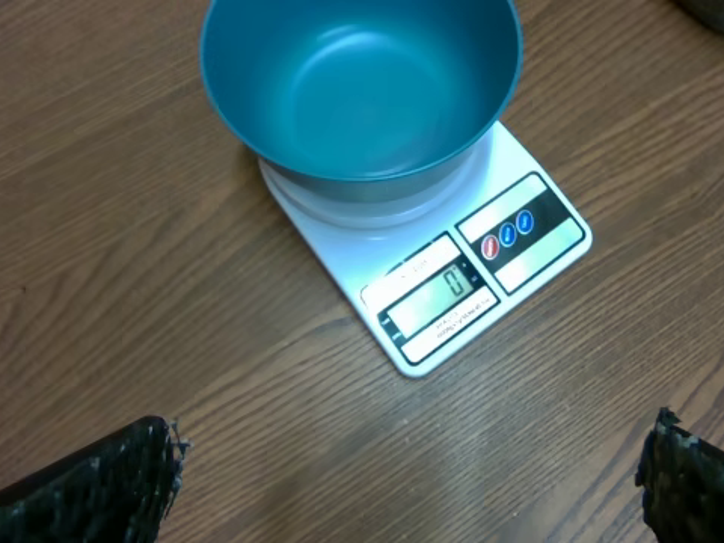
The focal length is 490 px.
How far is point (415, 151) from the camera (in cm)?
30.2
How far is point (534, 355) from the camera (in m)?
0.304
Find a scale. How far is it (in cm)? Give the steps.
Position in the image: (436, 257)
Edges: (332, 276), (518, 143)
Span in the image = √((518 − 332)² + (276 − 143)²) = 229 px
Physical span ≈ 14.9 cm
Depth = focal length × physical span / span in the image = 490 × 14.9 / 229 = 31.9 cm
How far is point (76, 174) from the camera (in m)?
0.339
